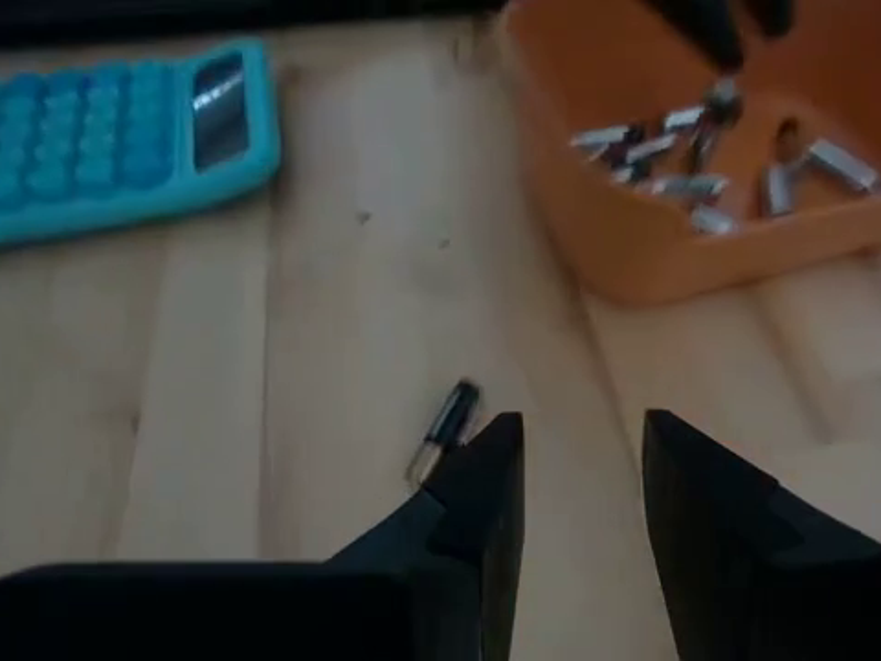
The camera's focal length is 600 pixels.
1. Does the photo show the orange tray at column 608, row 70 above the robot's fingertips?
Yes
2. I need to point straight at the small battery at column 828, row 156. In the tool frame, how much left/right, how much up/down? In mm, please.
152 millimetres to the right, 34 millimetres up
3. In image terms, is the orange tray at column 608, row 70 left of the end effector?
No
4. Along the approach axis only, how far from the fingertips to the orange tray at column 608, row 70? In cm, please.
~23.2 centimetres
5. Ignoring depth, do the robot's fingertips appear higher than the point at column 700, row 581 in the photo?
Yes
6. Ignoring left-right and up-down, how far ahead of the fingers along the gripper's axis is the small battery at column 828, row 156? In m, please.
~0.226 metres
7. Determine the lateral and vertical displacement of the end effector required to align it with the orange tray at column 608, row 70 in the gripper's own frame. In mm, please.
37 millimetres to the right, 75 millimetres up
